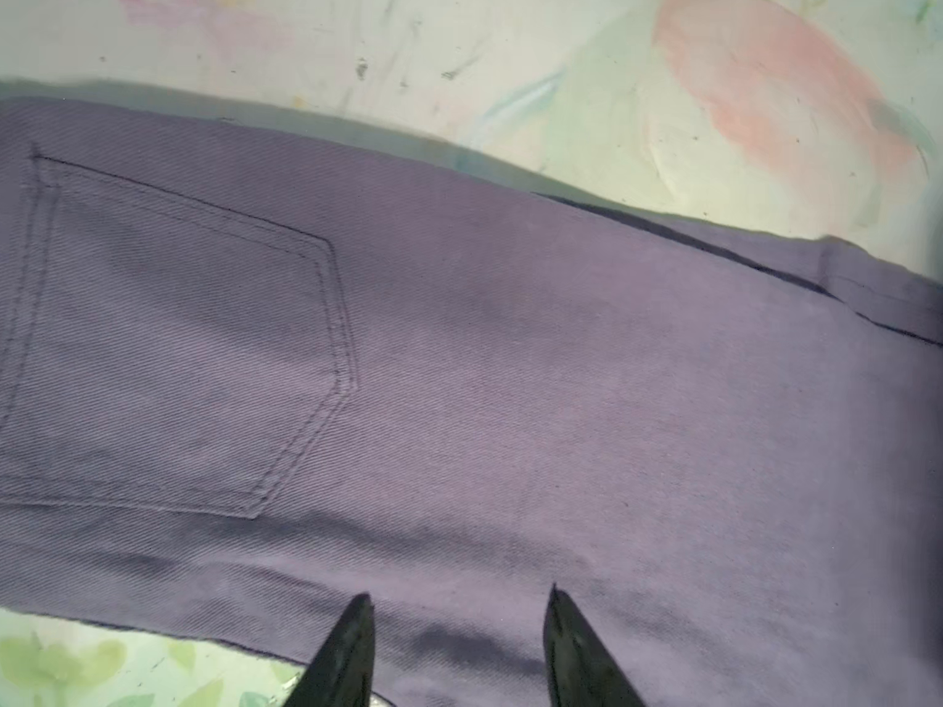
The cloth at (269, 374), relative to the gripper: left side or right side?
Left.

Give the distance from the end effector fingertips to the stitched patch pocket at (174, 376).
Approx. 15.8 centimeters.

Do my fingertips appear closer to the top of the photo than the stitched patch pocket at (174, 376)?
No.

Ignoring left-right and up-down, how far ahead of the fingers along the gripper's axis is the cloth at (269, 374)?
Approx. 10.3 centimeters.

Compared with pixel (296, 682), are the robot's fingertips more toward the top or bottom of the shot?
Top.

